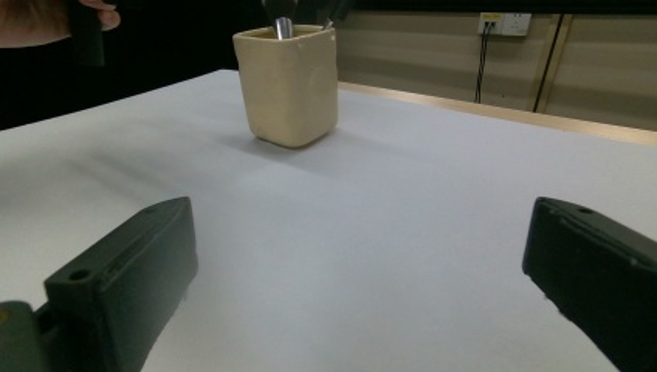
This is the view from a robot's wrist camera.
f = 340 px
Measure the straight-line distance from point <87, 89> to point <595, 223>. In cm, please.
95.1 centimetres
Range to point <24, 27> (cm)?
28.4 centimetres
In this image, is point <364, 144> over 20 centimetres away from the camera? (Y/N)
Y
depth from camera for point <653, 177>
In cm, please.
27.1 centimetres
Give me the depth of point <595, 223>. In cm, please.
7.1 centimetres
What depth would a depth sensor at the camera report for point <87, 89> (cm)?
76.6 centimetres
